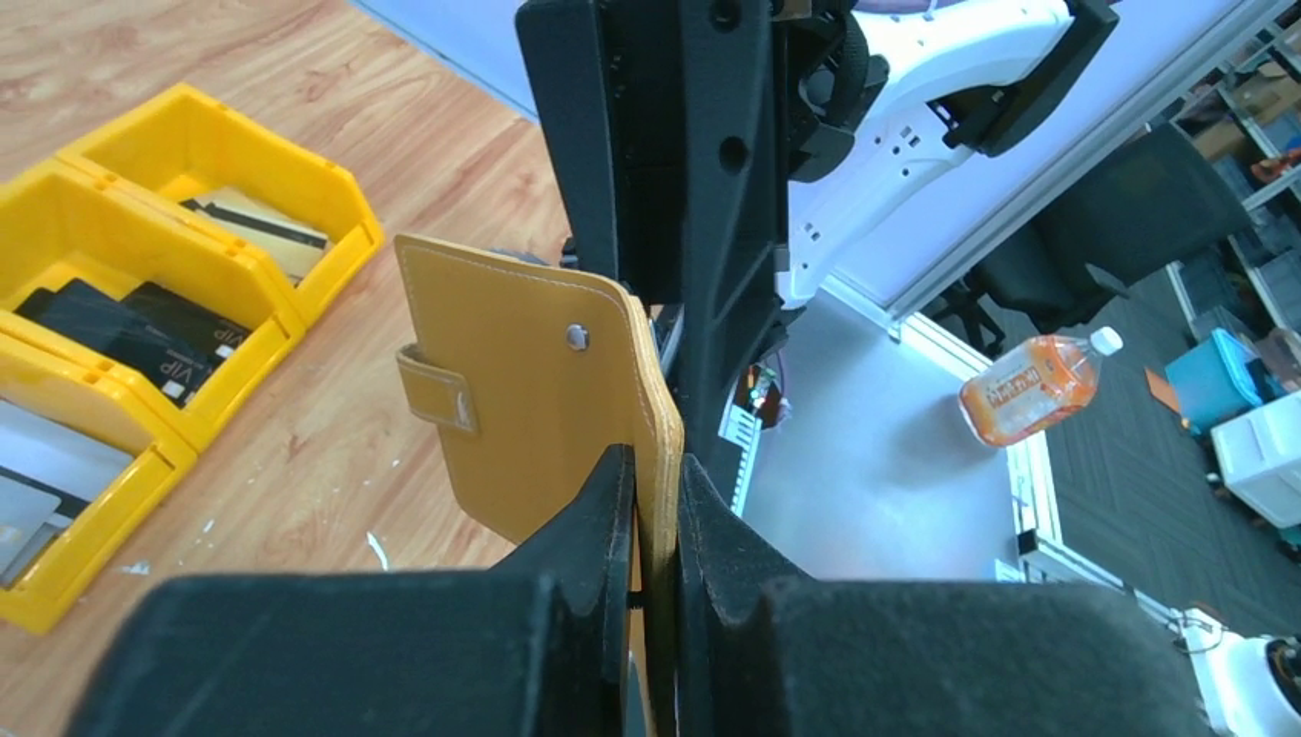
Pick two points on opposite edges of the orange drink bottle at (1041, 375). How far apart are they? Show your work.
Actual size: about 10.3 cm
Edge pixels: (1023, 343), (1064, 417)
Size in pixels = sqrt((1064 - 1023)^2 + (417 - 343)^2) = 85 px
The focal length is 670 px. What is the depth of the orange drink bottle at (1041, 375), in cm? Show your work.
Distance = focal length * actual size / size in pixels = 670 * 10.3 / 85 = 81.2 cm
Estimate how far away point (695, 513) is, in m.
0.103
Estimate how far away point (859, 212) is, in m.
0.533
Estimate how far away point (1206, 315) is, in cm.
415.1
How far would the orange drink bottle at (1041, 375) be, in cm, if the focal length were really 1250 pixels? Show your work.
Distance = focal length * actual size / size in pixels = 1250 * 10.3 / 85 = 151.5 cm
